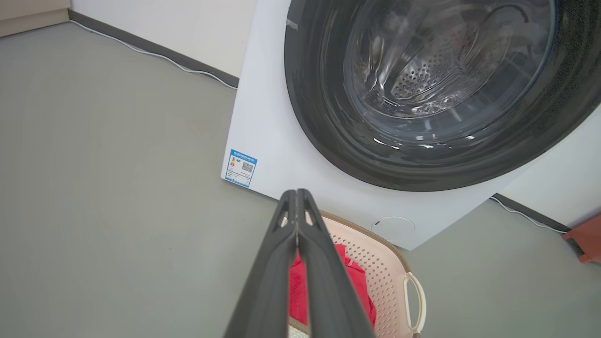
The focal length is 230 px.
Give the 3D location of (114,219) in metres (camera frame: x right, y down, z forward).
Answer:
(-0.414, 0.095, 0.505)

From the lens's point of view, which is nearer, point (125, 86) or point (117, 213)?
point (117, 213)

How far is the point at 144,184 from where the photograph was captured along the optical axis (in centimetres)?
59.0

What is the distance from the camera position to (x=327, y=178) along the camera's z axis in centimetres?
61.3

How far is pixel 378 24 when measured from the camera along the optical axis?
0.357 m

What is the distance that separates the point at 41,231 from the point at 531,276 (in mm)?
1575

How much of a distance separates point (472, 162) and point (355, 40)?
32.6cm

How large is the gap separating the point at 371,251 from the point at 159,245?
1.606 feet

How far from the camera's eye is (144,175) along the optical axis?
1.992 ft

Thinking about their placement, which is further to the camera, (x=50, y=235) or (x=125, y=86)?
(x=125, y=86)

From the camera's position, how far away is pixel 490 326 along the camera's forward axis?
0.652 m

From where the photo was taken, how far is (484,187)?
0.501 meters

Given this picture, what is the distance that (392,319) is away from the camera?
0.511m

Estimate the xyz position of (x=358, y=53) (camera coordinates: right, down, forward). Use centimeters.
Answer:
(9.9, -20.9, 38.4)

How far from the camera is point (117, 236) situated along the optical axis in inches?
19.05

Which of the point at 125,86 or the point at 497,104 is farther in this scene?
the point at 125,86

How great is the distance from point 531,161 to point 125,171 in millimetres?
918

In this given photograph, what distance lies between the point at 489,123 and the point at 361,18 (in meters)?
0.331

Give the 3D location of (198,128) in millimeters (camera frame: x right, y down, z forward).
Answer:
(-352, -173, 807)

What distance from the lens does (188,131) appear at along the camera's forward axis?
77.8 centimetres

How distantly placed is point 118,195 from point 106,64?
26.45 inches
